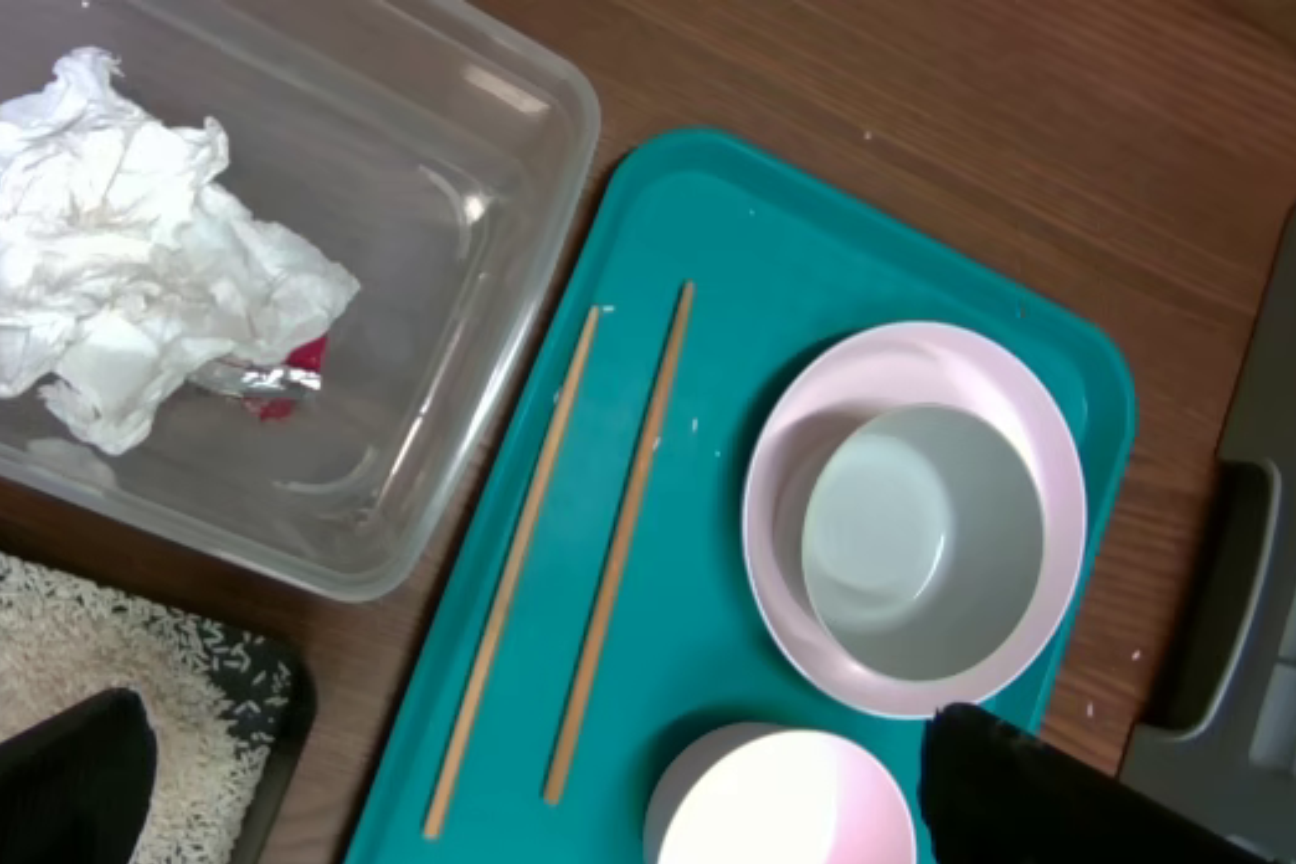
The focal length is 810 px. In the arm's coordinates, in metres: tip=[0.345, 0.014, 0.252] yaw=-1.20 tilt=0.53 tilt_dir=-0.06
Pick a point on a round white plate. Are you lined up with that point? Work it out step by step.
Round white plate: pixel (904, 363)
Going straight down, the gripper lands at: (402, 546)
Error right in the picture ~ 0.240 m
Error up in the picture ~ 0.083 m
Picture right, in the arm's axes = (cos(yaw), sin(yaw)) = (cos(-1.20), sin(-1.20)) = (0.362, -0.932)
Picture up, in the arm's axes = (-sin(yaw), cos(yaw)) = (0.932, 0.362)
Move = error right * picture right + error up * picture up = 0.240 * (0.362, -0.932) + 0.083 * (0.932, 0.362) = (0.164, -0.194) m
Goal = tip + move = (0.345, 0.014) + (0.164, -0.194) = (0.509, -0.180) m
Length of the move = sqrt(0.164**2 + (-0.194)**2) = 0.254 m
Lined up (within 0.02 m)? 0.254 >= 0.02, so no
